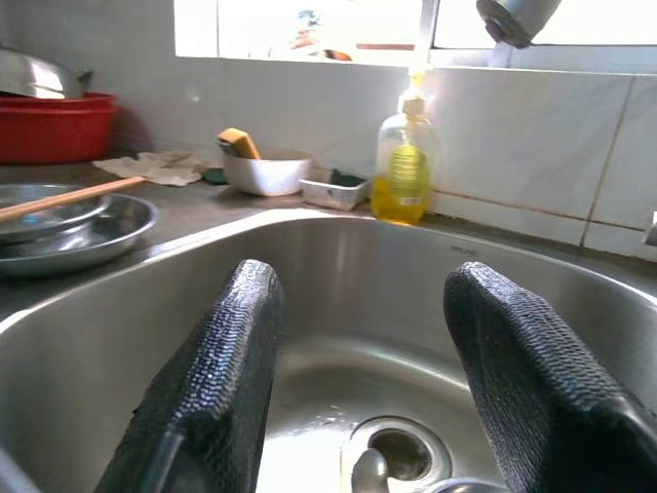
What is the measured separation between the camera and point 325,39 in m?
0.804

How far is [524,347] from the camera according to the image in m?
0.066

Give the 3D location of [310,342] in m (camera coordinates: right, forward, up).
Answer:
(-0.024, 0.530, -0.128)

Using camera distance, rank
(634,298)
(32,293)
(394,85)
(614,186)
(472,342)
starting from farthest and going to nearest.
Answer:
1. (394,85)
2. (614,186)
3. (634,298)
4. (32,293)
5. (472,342)

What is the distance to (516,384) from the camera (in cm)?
6.7

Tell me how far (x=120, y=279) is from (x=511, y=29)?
33.7 centimetres

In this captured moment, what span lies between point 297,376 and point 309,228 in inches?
7.11

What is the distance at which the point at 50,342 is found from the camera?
10.76 inches

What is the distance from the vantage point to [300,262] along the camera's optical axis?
0.499 meters

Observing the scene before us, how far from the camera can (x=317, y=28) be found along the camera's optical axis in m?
0.802

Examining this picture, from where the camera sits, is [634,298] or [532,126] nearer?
[634,298]

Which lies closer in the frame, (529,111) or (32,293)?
(32,293)

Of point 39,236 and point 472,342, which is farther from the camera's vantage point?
point 39,236

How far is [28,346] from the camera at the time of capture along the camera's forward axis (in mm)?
257

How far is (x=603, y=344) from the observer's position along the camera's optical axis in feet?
1.272

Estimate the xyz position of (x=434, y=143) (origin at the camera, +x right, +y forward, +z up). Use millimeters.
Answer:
(127, 498, 119)

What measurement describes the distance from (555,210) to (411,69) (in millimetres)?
230

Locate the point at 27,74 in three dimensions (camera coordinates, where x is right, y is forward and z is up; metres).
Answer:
(-0.476, 0.650, 0.264)

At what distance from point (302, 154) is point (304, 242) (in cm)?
18.3

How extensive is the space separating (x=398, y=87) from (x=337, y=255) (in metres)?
0.226

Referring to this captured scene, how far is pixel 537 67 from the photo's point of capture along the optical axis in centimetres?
49.4

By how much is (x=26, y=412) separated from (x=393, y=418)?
350mm

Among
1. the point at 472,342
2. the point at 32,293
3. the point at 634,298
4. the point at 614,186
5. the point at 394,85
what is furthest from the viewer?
the point at 394,85
